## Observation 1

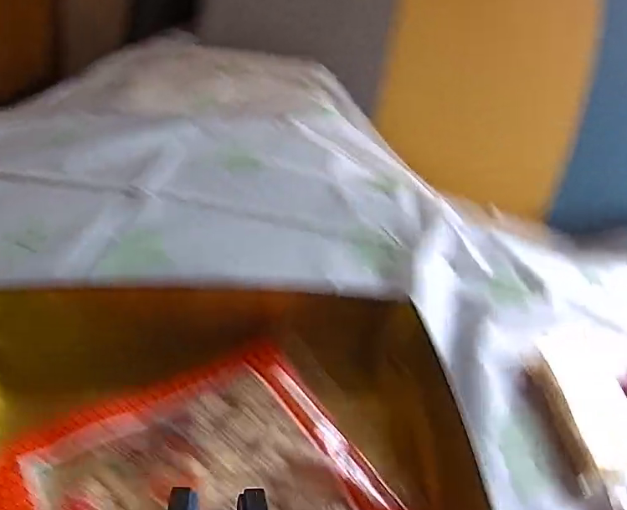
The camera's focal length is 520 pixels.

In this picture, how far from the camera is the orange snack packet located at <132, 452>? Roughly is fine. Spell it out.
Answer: nine inches
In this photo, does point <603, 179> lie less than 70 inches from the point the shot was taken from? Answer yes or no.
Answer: yes
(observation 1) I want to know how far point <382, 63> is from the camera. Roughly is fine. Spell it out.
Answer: thirty-six inches
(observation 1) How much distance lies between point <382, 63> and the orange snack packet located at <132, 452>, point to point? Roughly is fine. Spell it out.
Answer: thirty-four inches
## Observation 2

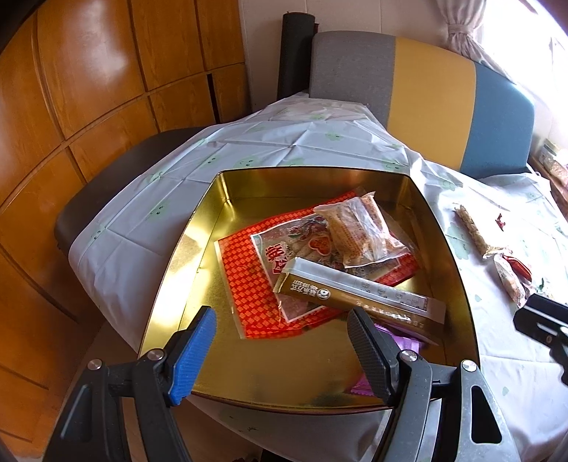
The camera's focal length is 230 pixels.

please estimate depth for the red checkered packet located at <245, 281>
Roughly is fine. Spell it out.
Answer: nine inches
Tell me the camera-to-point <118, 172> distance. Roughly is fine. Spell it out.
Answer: twenty inches
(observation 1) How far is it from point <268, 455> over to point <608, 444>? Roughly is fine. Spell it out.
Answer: nine inches
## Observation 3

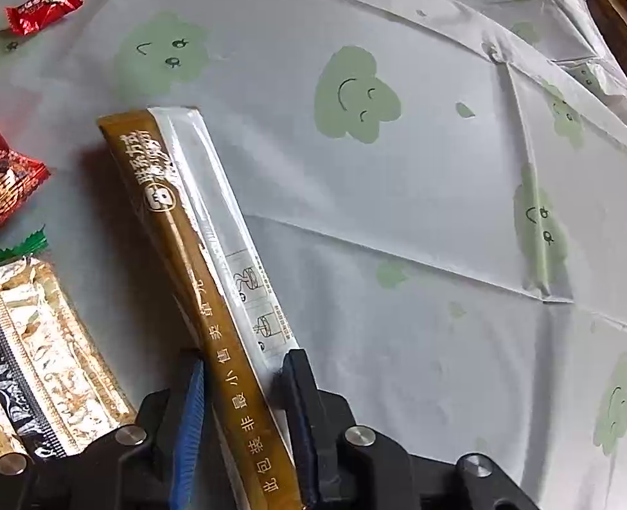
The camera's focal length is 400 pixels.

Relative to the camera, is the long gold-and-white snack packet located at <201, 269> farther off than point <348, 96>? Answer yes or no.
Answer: no
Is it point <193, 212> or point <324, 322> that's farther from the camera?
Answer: point <324, 322>
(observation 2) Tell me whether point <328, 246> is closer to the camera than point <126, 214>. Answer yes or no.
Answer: yes
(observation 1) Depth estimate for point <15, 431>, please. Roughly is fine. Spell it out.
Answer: nine inches
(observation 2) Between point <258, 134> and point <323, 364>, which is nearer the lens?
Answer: point <323, 364>
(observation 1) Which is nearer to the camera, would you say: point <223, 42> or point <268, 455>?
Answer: point <268, 455>
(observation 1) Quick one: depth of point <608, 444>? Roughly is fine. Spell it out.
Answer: eleven inches
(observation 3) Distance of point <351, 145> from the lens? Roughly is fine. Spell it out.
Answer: seven inches
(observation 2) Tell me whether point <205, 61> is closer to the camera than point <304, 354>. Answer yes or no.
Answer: no
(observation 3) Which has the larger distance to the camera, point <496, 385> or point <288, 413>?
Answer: point <496, 385>
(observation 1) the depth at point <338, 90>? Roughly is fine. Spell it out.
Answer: thirty-three inches
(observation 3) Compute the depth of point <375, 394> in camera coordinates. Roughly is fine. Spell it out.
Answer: five inches
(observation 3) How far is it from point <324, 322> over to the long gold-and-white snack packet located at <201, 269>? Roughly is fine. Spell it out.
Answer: two inches
